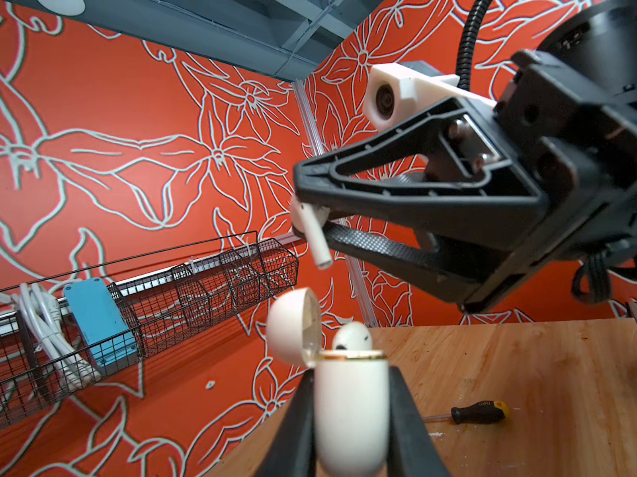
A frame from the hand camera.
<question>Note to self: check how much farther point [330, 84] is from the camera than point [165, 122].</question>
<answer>Roughly 25.8 cm farther from the camera.</answer>
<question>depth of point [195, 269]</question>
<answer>Its depth is about 66.4 cm.</answer>
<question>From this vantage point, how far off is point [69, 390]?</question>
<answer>41.9 cm.</answer>
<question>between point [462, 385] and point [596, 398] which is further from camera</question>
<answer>Point [462, 385] lies farther out.</answer>
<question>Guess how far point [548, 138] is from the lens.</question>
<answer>Looks like 7.5 cm.</answer>
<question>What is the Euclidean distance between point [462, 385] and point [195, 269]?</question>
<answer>It comes to 62.6 cm.</answer>
